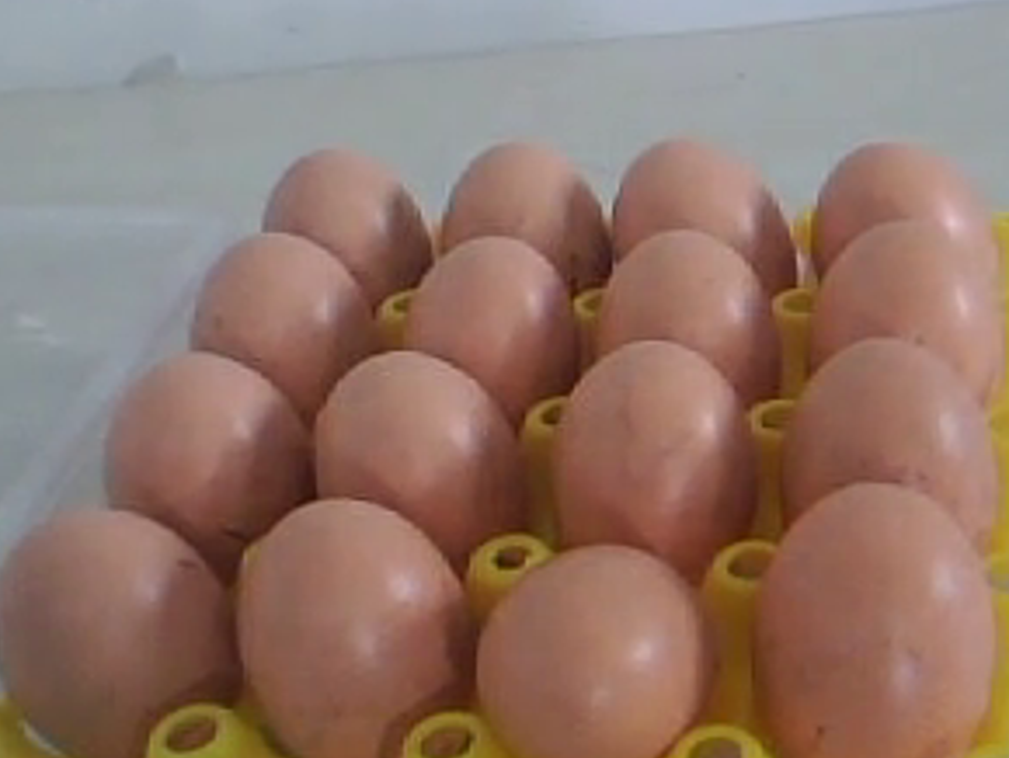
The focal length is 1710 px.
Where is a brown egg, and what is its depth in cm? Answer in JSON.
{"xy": [106, 617], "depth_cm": 31.5}
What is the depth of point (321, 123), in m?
0.624
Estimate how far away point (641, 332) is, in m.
0.374
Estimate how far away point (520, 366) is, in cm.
38.2
